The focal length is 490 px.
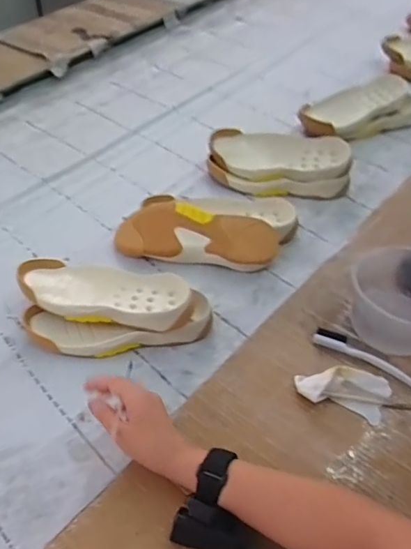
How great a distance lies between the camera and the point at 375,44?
4.518ft

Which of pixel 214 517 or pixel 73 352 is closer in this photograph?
pixel 214 517

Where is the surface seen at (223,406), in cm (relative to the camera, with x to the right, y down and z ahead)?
(2.0, 15.1, 55.3)

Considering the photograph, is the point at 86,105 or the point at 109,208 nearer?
the point at 109,208

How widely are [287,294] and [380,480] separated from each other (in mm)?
311

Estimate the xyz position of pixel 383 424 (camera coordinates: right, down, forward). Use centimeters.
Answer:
(19.6, 16.8, 55.5)

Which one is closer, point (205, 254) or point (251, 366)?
point (251, 366)

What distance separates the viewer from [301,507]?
38.7 centimetres

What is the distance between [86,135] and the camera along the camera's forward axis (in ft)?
3.513

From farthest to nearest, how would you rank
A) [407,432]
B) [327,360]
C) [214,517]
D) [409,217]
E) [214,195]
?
[214,195] > [409,217] > [327,360] > [407,432] > [214,517]

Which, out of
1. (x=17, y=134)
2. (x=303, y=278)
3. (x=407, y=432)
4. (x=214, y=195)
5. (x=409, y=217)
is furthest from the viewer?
(x=17, y=134)

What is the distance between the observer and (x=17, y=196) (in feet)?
2.927

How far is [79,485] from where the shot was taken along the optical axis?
0.495 metres

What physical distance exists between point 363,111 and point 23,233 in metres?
0.743

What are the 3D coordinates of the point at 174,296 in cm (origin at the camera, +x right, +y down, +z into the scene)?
(-4.2, 3.1, 65.5)

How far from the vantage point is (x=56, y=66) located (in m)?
1.256

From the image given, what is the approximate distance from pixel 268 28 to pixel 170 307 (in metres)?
1.213

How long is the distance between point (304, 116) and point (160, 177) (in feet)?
1.046

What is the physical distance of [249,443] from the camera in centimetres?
52.0

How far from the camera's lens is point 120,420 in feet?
1.561

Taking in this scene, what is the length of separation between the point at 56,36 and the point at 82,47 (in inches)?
4.74

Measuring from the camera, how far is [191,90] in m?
1.245

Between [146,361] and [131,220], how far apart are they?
10.17 inches
